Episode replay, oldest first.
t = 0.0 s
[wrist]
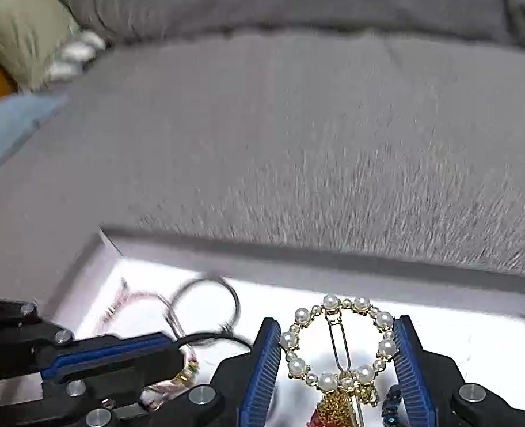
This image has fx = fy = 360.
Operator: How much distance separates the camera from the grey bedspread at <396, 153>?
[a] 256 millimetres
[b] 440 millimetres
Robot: a
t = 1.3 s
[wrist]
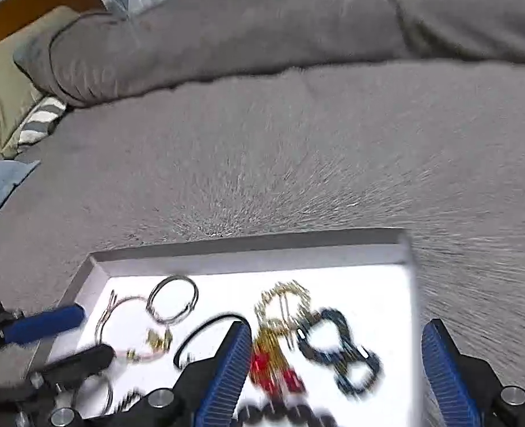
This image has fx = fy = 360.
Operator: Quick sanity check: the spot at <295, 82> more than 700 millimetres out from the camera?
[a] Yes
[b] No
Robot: b
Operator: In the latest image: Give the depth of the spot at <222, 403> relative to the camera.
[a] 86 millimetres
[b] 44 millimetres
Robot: a
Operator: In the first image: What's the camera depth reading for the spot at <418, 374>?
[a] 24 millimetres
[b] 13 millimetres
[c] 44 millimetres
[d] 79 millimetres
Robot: d
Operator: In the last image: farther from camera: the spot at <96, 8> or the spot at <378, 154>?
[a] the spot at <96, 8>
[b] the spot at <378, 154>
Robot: a
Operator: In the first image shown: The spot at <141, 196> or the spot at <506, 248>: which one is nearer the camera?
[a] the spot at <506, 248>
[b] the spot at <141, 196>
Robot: a
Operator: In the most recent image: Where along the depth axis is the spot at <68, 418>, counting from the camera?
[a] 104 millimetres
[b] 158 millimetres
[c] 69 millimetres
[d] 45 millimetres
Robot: c
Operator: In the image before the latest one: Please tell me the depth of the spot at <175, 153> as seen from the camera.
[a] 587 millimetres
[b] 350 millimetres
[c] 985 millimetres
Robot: b
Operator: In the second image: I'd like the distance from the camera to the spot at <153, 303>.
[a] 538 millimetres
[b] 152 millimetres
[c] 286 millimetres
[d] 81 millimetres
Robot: c
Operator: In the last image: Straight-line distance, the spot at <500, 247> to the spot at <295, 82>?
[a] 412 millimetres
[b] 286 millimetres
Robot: a
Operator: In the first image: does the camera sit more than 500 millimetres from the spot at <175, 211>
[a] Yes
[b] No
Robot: b
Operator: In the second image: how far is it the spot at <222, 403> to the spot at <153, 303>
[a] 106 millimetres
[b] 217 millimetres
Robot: b
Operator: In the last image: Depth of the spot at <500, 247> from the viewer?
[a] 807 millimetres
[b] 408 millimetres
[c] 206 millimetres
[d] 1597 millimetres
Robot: c
